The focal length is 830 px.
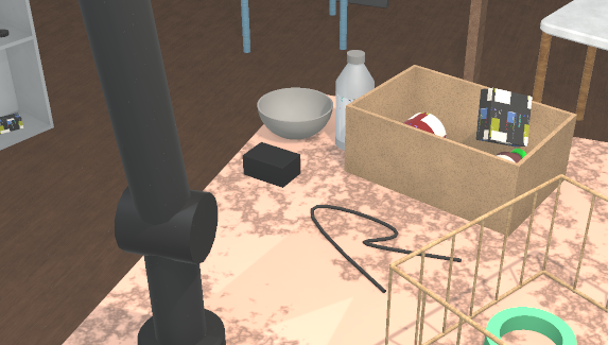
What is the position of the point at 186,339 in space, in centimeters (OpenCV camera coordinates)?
(-13.5, 19.1, 95.6)

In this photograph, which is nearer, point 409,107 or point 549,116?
point 549,116

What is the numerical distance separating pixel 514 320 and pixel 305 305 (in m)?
0.268

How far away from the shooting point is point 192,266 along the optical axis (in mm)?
915

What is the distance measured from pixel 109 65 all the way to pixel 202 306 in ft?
1.093

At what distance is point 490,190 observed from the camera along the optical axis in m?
1.186

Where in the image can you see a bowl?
(295,109)

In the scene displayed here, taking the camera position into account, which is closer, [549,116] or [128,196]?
[128,196]

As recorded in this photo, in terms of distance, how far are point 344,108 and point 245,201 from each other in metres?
0.235

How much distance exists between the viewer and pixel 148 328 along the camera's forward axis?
3.255 ft

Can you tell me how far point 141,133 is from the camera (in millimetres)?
788

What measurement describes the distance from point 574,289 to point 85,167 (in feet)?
5.902

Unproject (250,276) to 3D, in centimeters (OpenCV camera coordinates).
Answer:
(-7.2, 14.1, 112.9)

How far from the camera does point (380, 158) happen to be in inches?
51.16

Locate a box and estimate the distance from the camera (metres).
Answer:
(272, 165), 1.309 metres

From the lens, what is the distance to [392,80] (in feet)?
4.523

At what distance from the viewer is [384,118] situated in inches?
49.70

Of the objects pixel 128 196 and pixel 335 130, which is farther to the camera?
pixel 335 130

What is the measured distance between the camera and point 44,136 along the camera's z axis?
272.3 cm
